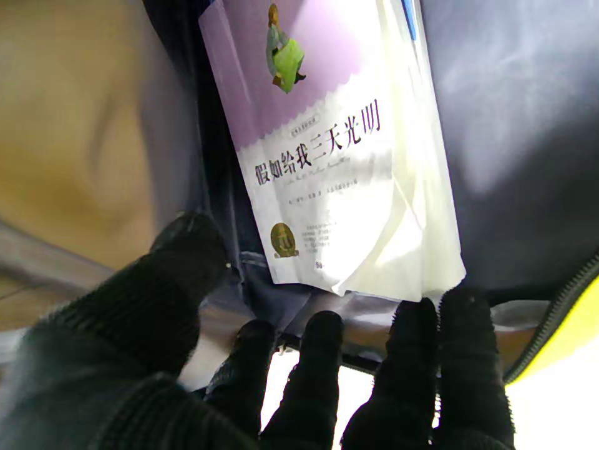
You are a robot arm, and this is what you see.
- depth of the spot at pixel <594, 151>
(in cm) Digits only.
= 13.5
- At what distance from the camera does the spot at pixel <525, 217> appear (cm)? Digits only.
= 15.4
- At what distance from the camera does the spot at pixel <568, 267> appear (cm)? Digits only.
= 15.0
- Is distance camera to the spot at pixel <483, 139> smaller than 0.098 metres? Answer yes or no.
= No.
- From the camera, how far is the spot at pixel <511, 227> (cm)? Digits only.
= 15.8
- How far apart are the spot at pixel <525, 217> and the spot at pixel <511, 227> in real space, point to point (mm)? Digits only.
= 7
